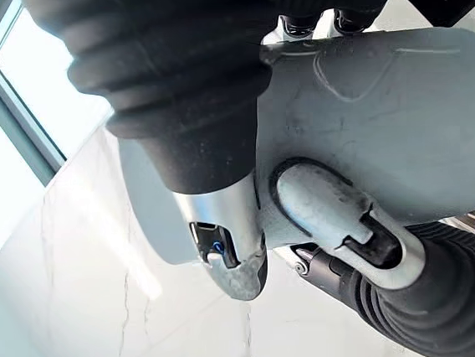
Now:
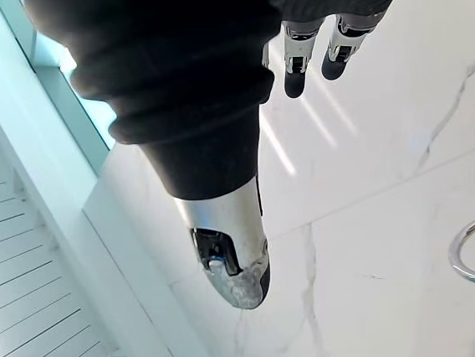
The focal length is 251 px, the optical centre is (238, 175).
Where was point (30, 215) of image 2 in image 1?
out of view
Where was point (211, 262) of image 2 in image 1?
[209, 255]
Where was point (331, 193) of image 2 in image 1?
hidden
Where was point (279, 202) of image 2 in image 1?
hidden
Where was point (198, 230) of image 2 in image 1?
on the gripper
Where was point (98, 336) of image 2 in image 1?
out of view
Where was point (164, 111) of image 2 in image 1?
on the gripper
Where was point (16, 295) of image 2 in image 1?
out of view
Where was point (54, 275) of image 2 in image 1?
out of view
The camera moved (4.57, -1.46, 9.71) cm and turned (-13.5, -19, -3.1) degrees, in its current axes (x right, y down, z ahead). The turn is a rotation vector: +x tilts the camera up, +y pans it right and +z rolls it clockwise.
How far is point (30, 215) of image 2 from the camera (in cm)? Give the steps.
Match in image 1: out of view, so can't triangulate
Estimated depth ≈ 163.3 cm
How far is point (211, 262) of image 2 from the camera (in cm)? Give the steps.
Match in image 1: (209, 255)
Lens distortion: small
With the camera's turn undone = (209, 255) rotated by (13.5, 19, 3.1) degrees = (290, 194)
Disparity in x = 290 - 211 = 79 px
Pixels from centre = 290 - 238 = 52 px
Depth = (focal length * move right - pixels from centre * move ahead) / disparity = (251 * 4.57 - 52 * 9.71) / 79 = (1147.07 - 504.92) / 79 = 642.15 / 79 = 8.1 cm
